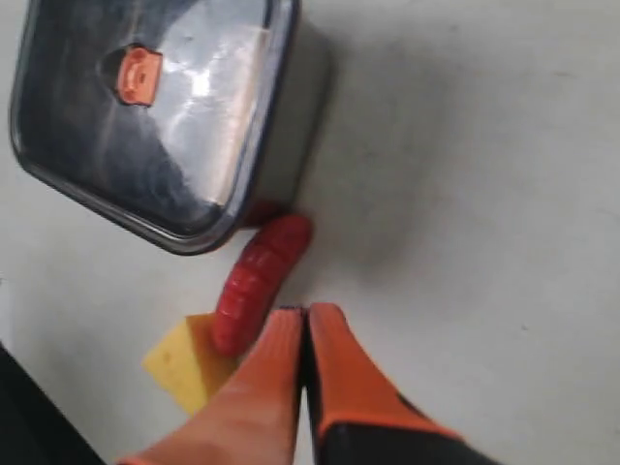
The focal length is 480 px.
Do you think the spot at pixel (456, 231) or the spot at pixel (583, 377) is closer to the camera?
The spot at pixel (583, 377).
Tell me the distance between the camera and the spot at pixel (554, 384).
~21.2 cm.
Work out how much farther the spot at pixel (69, 366) lies from the camera than the spot at pixel (45, 180) does.
~9.5 cm.
